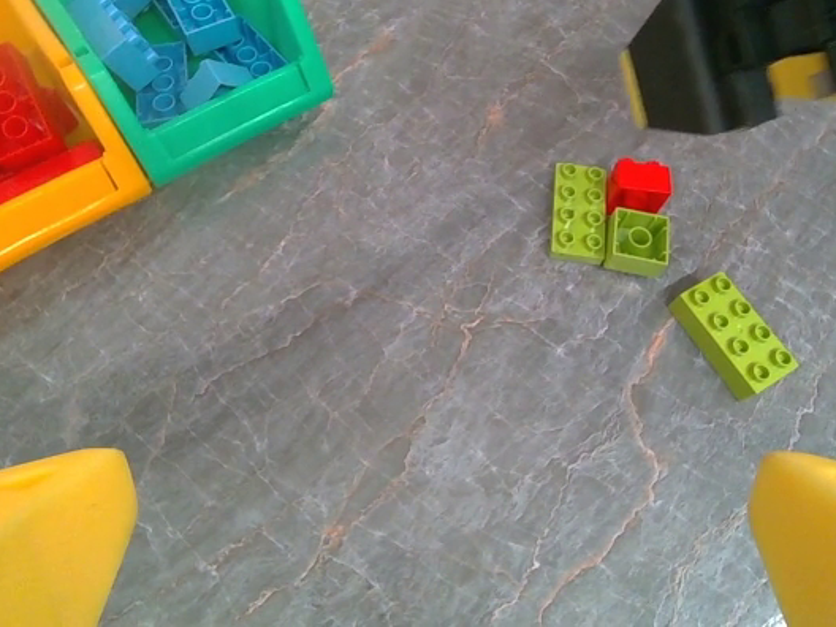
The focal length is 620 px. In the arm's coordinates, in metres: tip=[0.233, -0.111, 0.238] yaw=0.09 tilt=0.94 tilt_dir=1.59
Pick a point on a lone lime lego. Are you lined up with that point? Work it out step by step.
Lone lime lego: at (735, 333)
Going straight down, the gripper lands at: (403, 547)
Gap right in the picture ~ 0.177 m
Gap up in the picture ~ 0.103 m
Picture right, in the arm's axes = (cos(yaw), sin(yaw)) = (cos(0.09), sin(0.09)) = (0.996, 0.090)
Picture up, in the arm's axes = (-sin(yaw), cos(yaw)) = (-0.090, 0.996)
Move = gap right * picture right + gap up * picture up = 0.177 * (0.996, 0.090) + 0.103 * (-0.090, 0.996) = (0.167, 0.119) m
Target = tip + move = (0.233, -0.111) + (0.167, 0.119) = (0.400, 0.008) m
Length of the move = sqrt(0.167**2 + 0.119**2) = 0.205 m
Lined up (within 0.02 m)? 0.205 >= 0.02, so no
